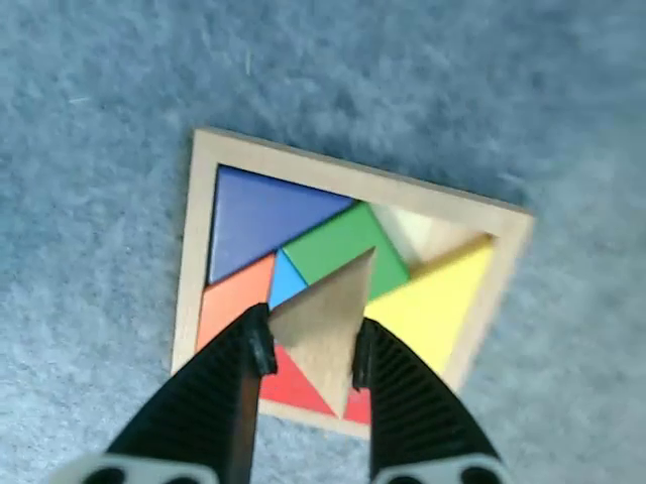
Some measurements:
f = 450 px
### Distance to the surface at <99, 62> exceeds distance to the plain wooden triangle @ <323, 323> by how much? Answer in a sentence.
The surface at <99, 62> is farther by 3.8 centimetres.

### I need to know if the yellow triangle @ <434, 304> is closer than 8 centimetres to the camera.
no

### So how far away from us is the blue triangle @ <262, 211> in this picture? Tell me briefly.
16.4 centimetres from the camera.

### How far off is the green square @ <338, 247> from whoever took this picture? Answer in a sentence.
The camera is 16.6 centimetres from the green square @ <338, 247>.

